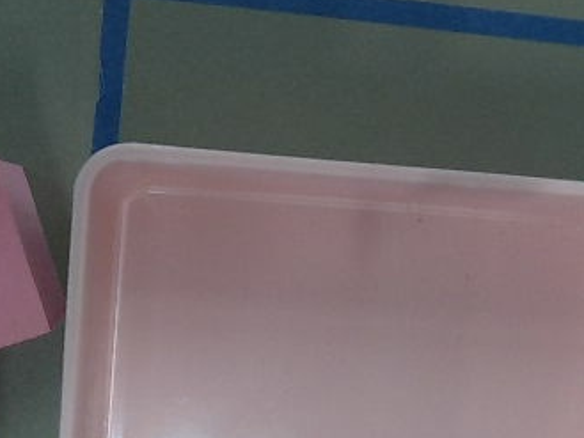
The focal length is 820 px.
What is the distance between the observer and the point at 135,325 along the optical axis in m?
0.321

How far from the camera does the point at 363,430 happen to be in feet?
1.106

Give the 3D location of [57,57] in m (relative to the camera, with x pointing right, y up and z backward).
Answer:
(-0.090, 0.062, -0.314)

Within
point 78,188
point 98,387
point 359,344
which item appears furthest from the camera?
point 359,344

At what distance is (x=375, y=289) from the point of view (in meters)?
0.337

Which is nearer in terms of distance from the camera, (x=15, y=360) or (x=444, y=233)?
(x=15, y=360)

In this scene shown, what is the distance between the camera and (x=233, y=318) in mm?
327

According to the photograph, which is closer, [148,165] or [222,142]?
[148,165]

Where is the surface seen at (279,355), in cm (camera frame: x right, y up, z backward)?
(-0.5, -5.6, -33.1)

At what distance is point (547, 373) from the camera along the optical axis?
350 mm

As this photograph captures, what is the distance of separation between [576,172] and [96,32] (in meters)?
0.201

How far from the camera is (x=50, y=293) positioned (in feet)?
0.921

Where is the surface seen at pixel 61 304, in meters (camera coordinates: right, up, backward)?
(-0.085, -0.031, -0.296)

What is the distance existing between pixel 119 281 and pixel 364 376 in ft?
0.353

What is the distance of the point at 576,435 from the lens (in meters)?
0.353

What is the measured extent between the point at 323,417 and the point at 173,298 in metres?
0.079

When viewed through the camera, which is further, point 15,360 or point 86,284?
point 15,360

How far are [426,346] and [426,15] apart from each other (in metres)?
0.133

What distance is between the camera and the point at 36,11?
312mm

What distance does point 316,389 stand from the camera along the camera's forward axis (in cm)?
33.3

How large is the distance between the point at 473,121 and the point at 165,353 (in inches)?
6.11

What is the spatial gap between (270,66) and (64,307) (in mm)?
124

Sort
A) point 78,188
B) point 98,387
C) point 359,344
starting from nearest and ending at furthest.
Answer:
point 78,188 → point 98,387 → point 359,344
